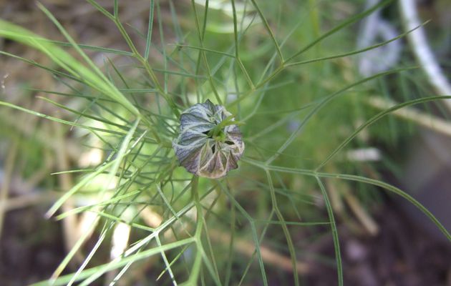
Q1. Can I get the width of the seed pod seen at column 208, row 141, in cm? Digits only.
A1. 1.4

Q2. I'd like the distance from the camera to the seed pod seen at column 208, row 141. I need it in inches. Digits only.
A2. 5.1

